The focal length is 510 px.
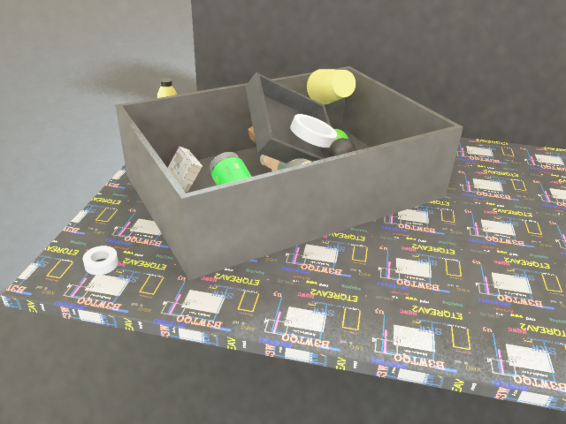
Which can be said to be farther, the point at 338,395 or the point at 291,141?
the point at 338,395

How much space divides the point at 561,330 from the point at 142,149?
2.559 feet

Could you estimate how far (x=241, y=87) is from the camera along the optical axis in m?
1.191

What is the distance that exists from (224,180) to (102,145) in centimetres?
195.7

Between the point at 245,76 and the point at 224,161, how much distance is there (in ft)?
2.323

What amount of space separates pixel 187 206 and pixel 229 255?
14.4cm

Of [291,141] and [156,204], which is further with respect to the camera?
[291,141]

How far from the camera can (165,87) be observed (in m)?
1.315

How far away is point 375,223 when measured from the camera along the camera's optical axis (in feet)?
3.437

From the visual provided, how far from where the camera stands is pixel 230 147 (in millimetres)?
1262

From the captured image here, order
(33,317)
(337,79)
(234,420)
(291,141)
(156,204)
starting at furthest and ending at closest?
(33,317), (234,420), (337,79), (291,141), (156,204)

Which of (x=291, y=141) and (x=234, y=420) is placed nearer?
(x=291, y=141)

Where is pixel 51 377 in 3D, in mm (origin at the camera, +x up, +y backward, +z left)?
(-487, -1506, 679)

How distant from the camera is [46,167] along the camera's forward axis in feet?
8.184

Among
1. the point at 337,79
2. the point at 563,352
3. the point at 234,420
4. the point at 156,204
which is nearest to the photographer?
the point at 563,352

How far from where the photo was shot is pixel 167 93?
1318 millimetres

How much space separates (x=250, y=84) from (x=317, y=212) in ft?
1.087

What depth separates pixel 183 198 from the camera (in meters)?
0.795

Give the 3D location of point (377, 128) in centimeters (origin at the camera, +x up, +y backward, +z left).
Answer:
(20.7, -127.5, -23.4)

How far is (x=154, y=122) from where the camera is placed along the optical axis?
1.129 meters

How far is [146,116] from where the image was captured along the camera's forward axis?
43.79 inches

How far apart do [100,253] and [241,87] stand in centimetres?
50.9

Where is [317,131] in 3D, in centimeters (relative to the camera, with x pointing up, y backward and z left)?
(18.0, -114.2, -7.8)
